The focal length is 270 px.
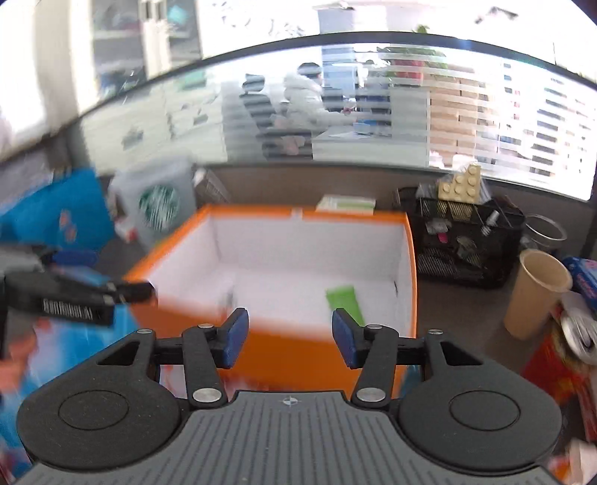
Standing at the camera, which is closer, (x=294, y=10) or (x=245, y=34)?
(x=245, y=34)

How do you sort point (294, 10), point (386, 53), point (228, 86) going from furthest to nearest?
1. point (294, 10)
2. point (228, 86)
3. point (386, 53)

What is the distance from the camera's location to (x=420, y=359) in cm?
8.2

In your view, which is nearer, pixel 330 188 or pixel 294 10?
pixel 330 188

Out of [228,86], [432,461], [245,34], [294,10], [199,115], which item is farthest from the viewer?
[294,10]

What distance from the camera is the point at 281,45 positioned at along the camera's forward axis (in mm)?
367

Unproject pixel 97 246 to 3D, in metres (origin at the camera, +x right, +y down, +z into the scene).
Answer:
(-0.466, -0.002, 0.569)

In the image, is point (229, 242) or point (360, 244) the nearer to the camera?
point (360, 244)

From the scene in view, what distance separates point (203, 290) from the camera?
0.404 m

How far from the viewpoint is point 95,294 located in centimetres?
17.8

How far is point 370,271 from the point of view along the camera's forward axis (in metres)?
0.377

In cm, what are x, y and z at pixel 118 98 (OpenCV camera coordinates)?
(-43.5, -38.3, 54.2)

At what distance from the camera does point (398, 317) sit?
297 millimetres

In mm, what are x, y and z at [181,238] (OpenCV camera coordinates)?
(-141, -12, 352)

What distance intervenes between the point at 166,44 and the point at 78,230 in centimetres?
97.0

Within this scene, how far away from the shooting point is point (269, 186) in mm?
514

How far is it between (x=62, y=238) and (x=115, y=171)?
12.39 inches

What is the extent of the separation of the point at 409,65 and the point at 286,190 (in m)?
0.307

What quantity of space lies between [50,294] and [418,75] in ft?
1.627

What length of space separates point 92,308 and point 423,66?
1.580 ft

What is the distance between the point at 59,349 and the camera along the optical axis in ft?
1.007

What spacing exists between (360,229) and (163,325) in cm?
25.6

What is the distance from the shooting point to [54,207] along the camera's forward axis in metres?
0.434
